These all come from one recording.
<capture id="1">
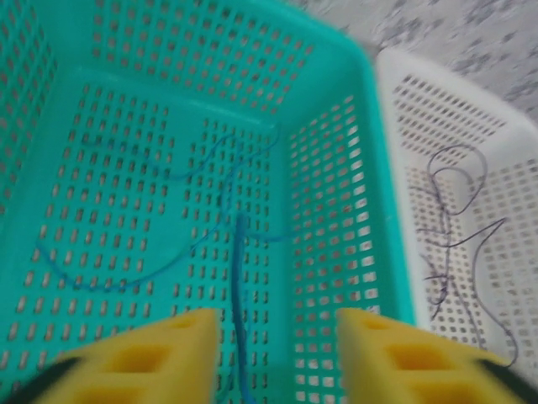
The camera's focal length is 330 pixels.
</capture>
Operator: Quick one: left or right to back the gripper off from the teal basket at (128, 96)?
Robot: right
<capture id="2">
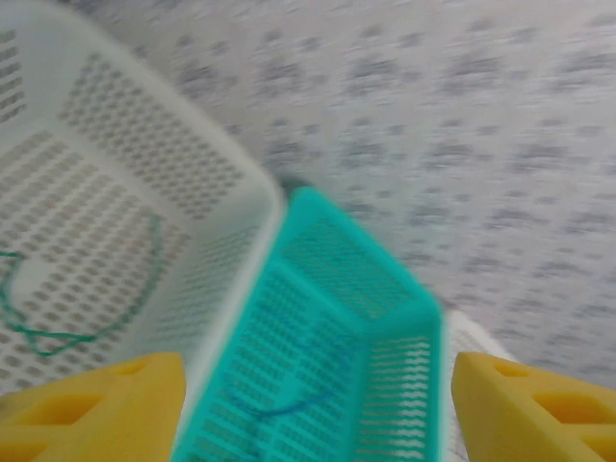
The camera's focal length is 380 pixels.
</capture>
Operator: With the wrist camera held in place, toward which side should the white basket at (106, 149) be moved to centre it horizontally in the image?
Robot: right
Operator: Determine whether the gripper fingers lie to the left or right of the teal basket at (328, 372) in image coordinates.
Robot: left
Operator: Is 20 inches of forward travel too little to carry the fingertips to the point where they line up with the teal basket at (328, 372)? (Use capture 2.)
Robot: Nope.
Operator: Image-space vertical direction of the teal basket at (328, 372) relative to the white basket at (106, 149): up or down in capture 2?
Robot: down
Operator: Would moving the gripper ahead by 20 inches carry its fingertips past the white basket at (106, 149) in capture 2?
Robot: Yep.
